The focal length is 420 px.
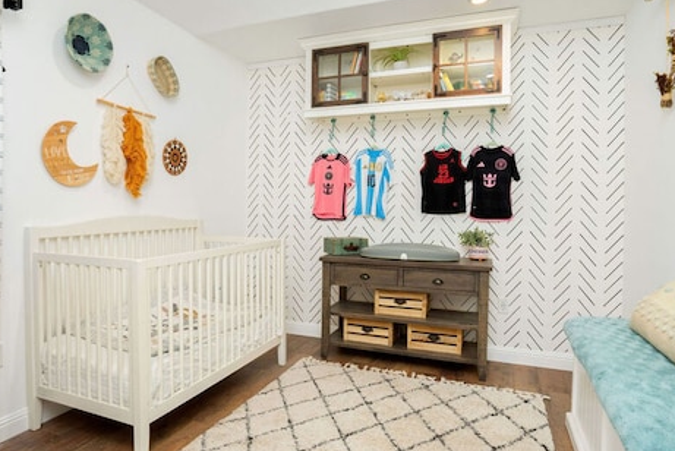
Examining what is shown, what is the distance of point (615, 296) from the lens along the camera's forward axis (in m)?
2.90

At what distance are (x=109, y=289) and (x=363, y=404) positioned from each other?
1437mm

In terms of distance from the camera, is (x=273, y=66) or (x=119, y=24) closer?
(x=119, y=24)

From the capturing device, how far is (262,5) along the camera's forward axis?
2.69 metres

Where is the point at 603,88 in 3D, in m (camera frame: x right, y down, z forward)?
(1.75, -0.91, 2.85)

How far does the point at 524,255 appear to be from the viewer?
10.0 feet

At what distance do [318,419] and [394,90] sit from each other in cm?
238

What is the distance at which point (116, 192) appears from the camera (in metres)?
2.44

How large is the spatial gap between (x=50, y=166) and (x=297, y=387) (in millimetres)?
1820

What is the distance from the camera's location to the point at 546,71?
9.71 ft

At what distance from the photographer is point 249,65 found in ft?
12.1

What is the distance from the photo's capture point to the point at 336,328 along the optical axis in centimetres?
344

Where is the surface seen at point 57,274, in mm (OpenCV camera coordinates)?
(-1327, 231, 1915)

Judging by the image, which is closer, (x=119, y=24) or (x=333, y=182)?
(x=119, y=24)

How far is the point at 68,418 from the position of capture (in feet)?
6.92

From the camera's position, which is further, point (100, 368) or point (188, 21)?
point (188, 21)

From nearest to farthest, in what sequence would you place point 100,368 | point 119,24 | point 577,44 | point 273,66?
point 100,368 → point 119,24 → point 577,44 → point 273,66

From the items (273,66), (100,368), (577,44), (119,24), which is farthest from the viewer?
(273,66)

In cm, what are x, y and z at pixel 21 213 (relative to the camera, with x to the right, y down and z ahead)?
(-153, -6, 194)

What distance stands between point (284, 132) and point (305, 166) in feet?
1.17

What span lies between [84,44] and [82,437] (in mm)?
2011

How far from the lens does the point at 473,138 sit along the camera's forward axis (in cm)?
311

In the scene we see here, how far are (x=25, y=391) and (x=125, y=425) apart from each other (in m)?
0.50
